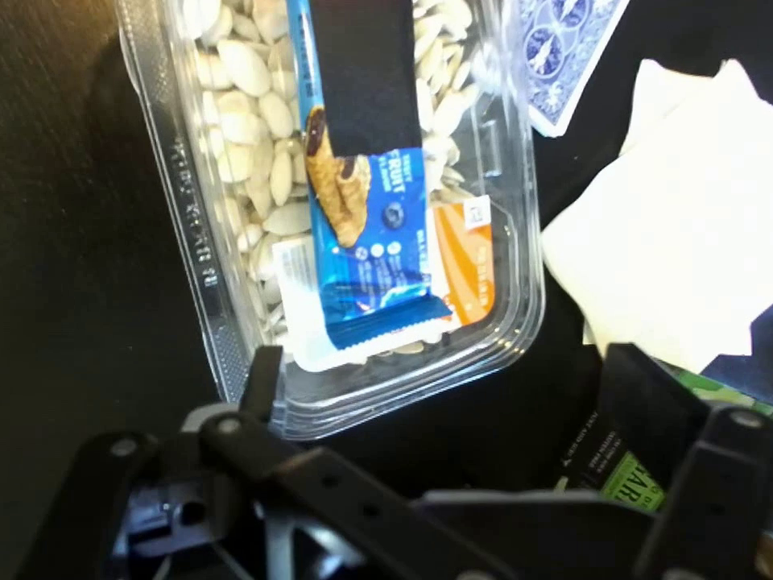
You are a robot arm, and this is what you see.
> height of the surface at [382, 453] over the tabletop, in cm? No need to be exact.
0 centimeters
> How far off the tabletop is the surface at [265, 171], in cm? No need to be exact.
4 centimeters
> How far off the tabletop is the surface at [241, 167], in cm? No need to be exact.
4 centimeters
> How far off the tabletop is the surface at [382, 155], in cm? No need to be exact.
8 centimeters
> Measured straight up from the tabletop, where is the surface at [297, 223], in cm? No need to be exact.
4 centimeters
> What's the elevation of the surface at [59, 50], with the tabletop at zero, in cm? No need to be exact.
0 centimeters
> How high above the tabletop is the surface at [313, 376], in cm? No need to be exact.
7 centimeters
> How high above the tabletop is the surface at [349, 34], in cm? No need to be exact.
8 centimeters
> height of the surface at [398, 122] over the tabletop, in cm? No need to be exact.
8 centimeters
